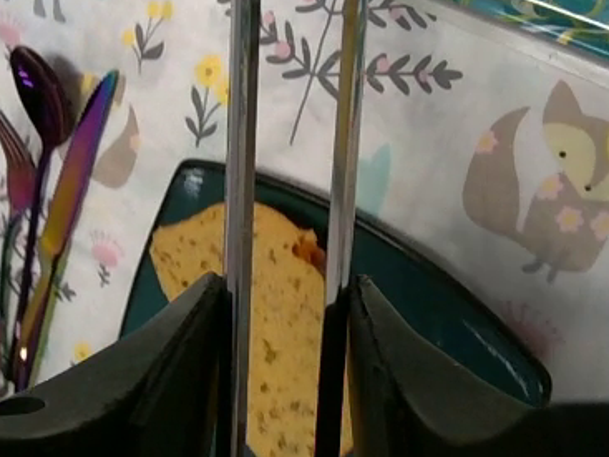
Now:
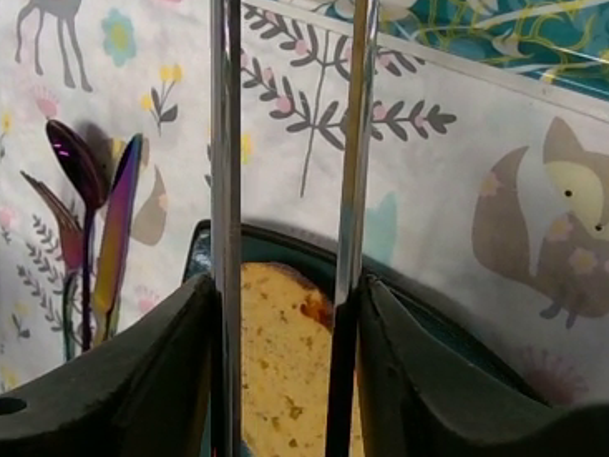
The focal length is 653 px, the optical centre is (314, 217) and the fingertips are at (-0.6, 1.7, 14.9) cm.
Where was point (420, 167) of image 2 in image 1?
[420, 121]
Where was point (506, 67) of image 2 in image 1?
[522, 26]
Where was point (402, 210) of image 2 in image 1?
[396, 162]
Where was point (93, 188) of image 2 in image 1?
[55, 124]
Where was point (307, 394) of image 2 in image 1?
[288, 337]
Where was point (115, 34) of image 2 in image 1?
out of view
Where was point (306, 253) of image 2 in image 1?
[293, 196]
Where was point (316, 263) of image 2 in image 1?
[303, 207]
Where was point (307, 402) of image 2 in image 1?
[286, 346]
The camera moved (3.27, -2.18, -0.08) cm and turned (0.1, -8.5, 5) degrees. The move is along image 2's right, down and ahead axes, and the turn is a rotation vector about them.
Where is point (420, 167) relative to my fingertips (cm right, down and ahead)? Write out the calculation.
Match in image 1: (420, 121)
Lens distortion: small
With the camera's turn undone = (420, 121) rotated by (-0.1, 8.5, -5) degrees = (513, 105)
Parallax in x = 513 − 420 = 93 px
Pixels from centre = 513 − 314 = 199 px
Depth = (focal length × move right − pixels from centre × move ahead) / parallax = (653 × 3.27 − 199 × (-0.08)) / 93 = (2135.31 − (-15.92)) / 93 = 2151.23 / 93 = 23.1 cm
Right of the camera = (x − centre x) × depth / focal length = (420 − 314) × 23.1 / 653 = 3.7 cm
Down from the camera = (y − centre y) × depth / focal length = (167 − 217) × 23.1 / 653 = -1.8 cm
From the fingertips = (right, down, depth) − fingertips = (3.7, -1.8, 23.1) − (-0.6, 1.7, 14.9) = (4.3, -3.5, 8.2) cm
Would closing now pinch that exact spot? no
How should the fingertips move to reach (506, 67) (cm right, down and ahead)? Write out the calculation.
Match in image 1: (522, 26)
Lens distortion: small
With the camera's turn undone = (522, 26) rotated by (-0.1, 8.5, -5) degrees = (616, -7)
Parallax in x = 616 − 506 = 110 px
Pixels from centre = 616 − 314 = 302 px
Depth = (focal length × move right − pixels from centre × move ahead) / parallax = (653 × 3.27 − 302 × (-0.08)) / 110 = (2135.31 − (-24.16)) / 110 = 2159.47 / 110 = 19.6 cm
Right of the camera = (x − centre x) × depth / focal length = (506 − 314) × 19.6 / 653 = 5.8 cm
Down from the camera = (y − centre y) × depth / focal length = (67 − 217) × 19.6 / 653 = -4.5 cm
From the fingertips = (right, down, depth) − fingertips = (5.8, -4.5, 19.6) − (-0.6, 1.7, 14.9) = (6.4, -6.2, 4.7) cm
Would closing now pinch that exact spot? no
